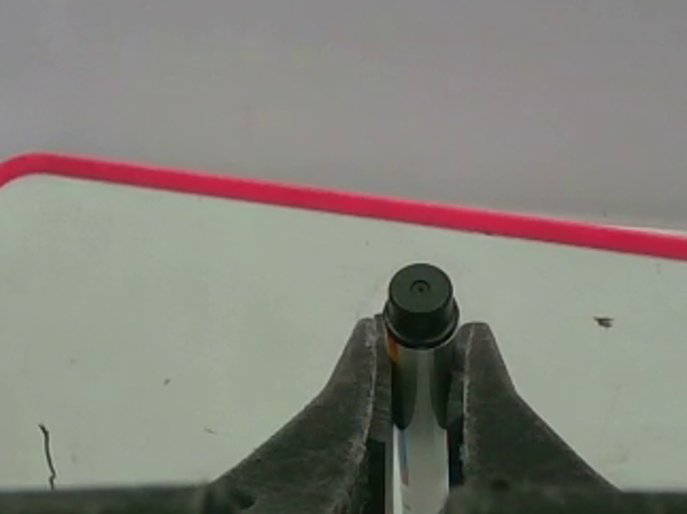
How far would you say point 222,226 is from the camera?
23.6 cm

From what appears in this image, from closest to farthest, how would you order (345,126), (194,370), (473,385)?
1. (473,385)
2. (194,370)
3. (345,126)

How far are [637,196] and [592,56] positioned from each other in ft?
0.40

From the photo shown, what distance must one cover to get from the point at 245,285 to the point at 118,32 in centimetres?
45.1

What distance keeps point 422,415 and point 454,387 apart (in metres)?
0.01

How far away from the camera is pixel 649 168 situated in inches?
23.35

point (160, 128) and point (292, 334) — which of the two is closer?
point (292, 334)

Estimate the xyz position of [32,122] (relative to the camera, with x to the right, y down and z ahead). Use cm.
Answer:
(-24.2, -10.7, 69.5)

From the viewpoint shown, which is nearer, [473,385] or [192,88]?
[473,385]

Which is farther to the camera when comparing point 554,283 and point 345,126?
point 345,126

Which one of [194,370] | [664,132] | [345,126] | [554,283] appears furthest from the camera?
[345,126]

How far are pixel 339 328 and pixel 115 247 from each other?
6.9 centimetres

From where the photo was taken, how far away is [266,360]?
0.23 metres

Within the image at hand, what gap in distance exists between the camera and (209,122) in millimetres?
658

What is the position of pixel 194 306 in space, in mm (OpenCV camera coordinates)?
(-40, 14, 237)

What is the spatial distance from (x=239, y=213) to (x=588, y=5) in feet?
1.26

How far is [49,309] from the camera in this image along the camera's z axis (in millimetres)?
250

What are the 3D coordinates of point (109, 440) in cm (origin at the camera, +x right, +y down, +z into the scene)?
(-6.4, 5.1, 24.3)

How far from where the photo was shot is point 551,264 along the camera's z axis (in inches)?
8.32

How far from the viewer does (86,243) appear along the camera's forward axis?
248 millimetres

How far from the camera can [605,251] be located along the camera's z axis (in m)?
0.21

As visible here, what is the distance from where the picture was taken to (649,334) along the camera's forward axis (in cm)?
20.3

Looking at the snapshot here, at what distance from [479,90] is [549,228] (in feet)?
1.29
